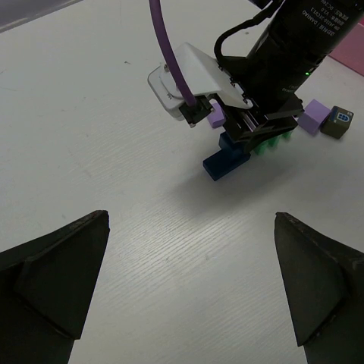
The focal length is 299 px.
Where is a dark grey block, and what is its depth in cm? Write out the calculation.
Position in the image: (338, 123)
Opposite edges: (330, 135), (343, 109)
Apparent size = sqrt((343 - 330)**2 + (135 - 109)**2) = 29 px
Physical size ~ 3.9 cm
Depth = focal length * physical size / apparent size = 299 * 3.9 / 29 = 40.2 cm
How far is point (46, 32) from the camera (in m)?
0.50
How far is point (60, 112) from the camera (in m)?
0.44
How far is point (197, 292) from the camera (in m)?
0.35
